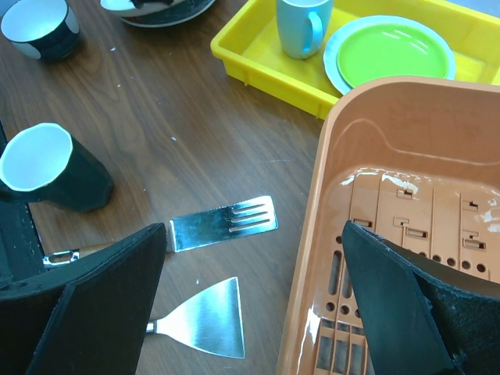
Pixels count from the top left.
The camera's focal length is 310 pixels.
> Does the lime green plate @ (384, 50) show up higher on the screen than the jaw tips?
Yes.
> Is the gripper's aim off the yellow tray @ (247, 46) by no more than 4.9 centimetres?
No.
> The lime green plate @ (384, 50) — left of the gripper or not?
No.
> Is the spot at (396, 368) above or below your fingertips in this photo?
Below.
